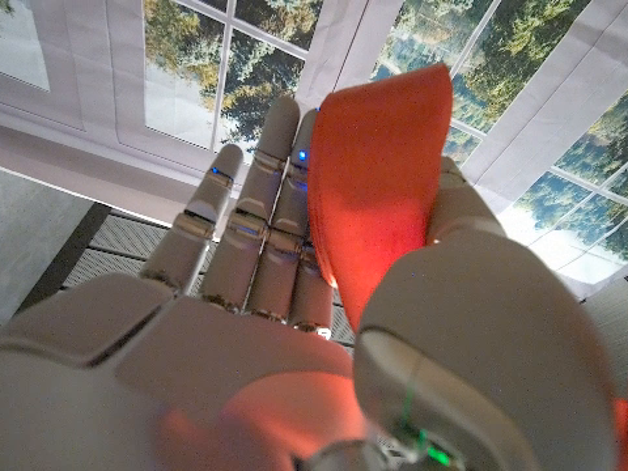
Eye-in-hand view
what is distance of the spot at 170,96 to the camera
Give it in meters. 0.486 meters
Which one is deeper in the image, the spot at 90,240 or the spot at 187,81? The spot at 90,240
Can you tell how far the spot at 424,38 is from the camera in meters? 0.431 meters
